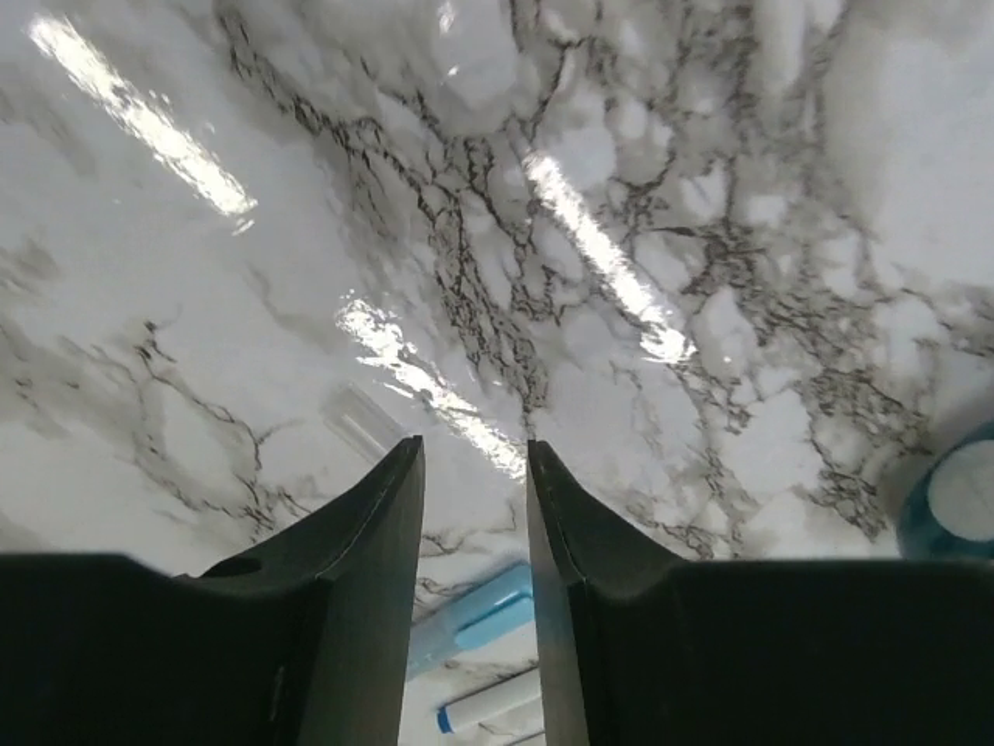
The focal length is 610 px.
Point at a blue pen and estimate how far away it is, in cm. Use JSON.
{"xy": [494, 606], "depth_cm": 26.5}
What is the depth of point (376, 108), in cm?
17.0
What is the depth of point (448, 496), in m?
0.25
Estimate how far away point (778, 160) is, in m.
0.20
